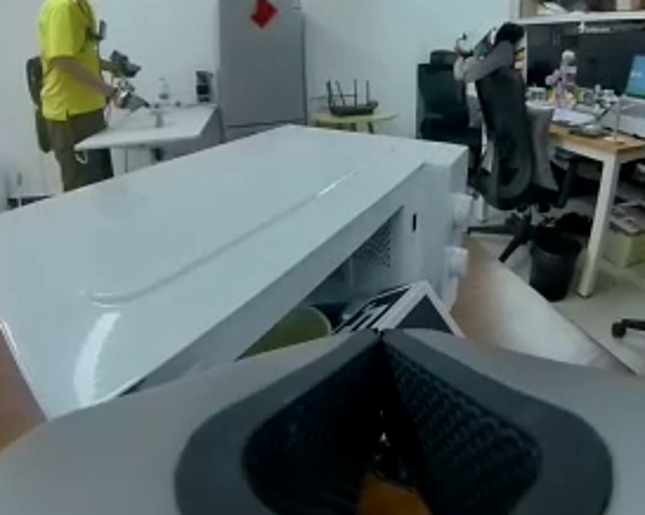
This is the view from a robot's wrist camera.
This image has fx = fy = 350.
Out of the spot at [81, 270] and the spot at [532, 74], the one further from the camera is the spot at [532, 74].
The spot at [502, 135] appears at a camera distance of 1.46 meters.
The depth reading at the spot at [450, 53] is 2.42 meters.
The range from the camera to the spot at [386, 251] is 0.40 meters.
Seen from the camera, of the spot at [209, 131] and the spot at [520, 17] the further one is the spot at [520, 17].
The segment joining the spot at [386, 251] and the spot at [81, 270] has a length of 0.29 meters.
